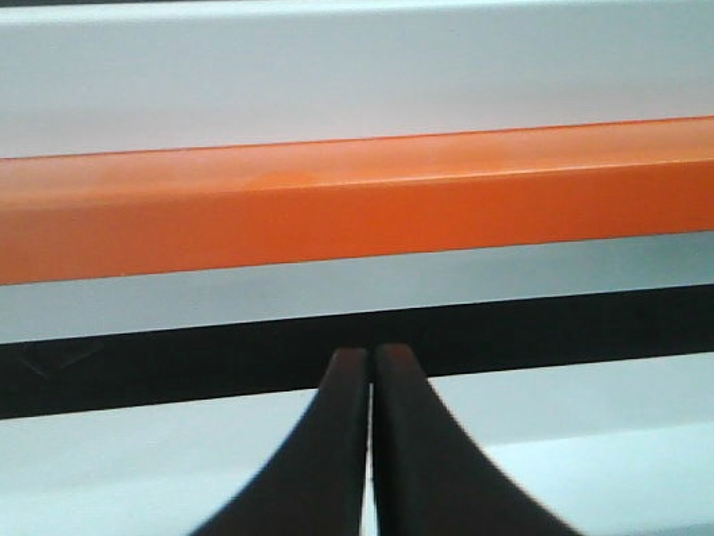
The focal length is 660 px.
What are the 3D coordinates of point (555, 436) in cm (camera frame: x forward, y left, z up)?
(22.3, -6.5, -5.5)

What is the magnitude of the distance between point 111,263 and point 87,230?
11 millimetres

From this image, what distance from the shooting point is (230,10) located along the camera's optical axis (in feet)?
0.52

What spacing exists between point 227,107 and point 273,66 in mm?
17

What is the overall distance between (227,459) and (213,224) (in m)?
0.09

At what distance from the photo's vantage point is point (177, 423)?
228 millimetres

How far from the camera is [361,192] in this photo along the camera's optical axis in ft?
0.56

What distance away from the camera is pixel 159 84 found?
0.546 ft

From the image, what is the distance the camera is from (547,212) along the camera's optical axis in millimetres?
176

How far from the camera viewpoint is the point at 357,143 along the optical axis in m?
0.18

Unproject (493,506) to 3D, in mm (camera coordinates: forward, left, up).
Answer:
(71, -14, -25)

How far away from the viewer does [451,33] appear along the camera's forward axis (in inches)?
6.49

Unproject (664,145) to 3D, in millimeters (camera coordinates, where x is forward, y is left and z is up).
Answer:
(180, -84, 34)

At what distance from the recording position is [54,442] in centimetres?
22.2

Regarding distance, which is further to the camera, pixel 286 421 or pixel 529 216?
pixel 286 421

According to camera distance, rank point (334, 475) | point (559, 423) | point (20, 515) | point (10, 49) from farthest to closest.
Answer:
point (559, 423) → point (20, 515) → point (10, 49) → point (334, 475)

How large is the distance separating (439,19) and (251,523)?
0.13 meters

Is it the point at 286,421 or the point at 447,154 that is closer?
the point at 447,154

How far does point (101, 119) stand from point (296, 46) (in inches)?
2.11

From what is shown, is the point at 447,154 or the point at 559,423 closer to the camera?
the point at 447,154

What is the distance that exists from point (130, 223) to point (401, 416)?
0.10 m

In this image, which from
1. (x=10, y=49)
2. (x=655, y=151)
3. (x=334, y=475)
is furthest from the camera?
(x=655, y=151)

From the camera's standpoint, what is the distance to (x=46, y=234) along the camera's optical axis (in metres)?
0.17
